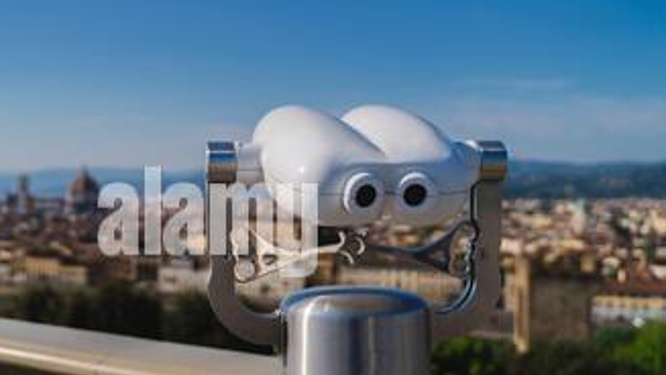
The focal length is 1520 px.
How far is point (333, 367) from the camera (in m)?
1.92
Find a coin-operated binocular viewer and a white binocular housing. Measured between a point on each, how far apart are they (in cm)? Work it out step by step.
Coin-operated binocular viewer: pixel (353, 323), depth ≈ 191.2 cm
White binocular housing: pixel (361, 166), depth ≈ 193.2 cm
Difference across the image ≈ 19.9 cm
Depth difference = 193.2 - 191.2 = 2.0 cm
Total distance = √(difference across the image² + depth difference²) = √(19.9² + 2.0²) = 20.0 cm
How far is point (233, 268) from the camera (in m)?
2.08
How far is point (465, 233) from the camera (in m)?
2.11
